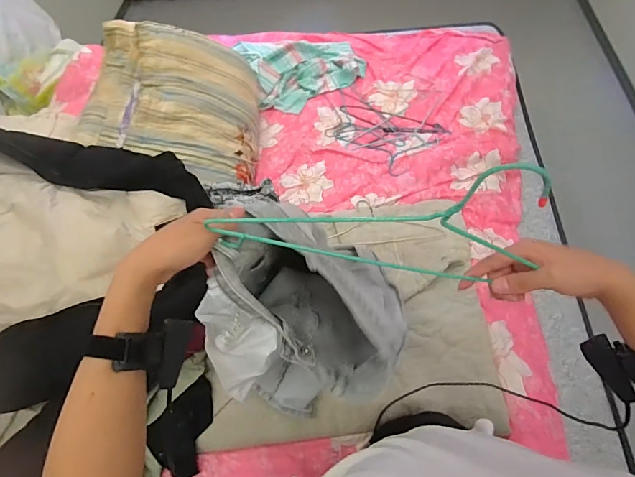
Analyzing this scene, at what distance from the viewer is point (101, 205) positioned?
3.406 feet

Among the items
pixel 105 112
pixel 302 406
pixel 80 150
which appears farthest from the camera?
pixel 105 112

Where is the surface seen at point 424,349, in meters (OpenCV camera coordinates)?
(0.284, 0.294, 1.073)

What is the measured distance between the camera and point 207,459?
1011 mm

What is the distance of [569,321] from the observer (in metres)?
1.131

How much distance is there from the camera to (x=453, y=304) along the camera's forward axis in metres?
1.084

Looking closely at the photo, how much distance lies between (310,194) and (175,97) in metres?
0.532

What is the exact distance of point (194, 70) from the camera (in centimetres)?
136.8

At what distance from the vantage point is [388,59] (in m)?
1.766

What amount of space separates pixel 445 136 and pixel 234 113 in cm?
77.2

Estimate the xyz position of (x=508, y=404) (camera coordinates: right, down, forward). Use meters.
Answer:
(0.487, 0.422, 1.025)

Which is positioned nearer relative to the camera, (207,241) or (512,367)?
(207,241)

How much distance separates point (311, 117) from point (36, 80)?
117.6 cm

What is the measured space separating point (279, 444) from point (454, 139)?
1.173 metres

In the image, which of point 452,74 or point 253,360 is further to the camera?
point 452,74

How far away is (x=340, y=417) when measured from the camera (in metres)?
1.006

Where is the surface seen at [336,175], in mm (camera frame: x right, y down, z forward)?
(68, -225, 1441)

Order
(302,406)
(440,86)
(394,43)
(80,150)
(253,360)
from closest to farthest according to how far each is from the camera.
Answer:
(253,360) → (302,406) → (80,150) → (440,86) → (394,43)

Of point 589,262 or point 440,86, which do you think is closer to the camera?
point 589,262

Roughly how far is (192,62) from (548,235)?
4.421 feet

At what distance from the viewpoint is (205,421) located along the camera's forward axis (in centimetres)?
102.7

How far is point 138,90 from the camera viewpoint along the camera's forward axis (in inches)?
51.38

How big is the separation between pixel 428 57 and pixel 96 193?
1472mm
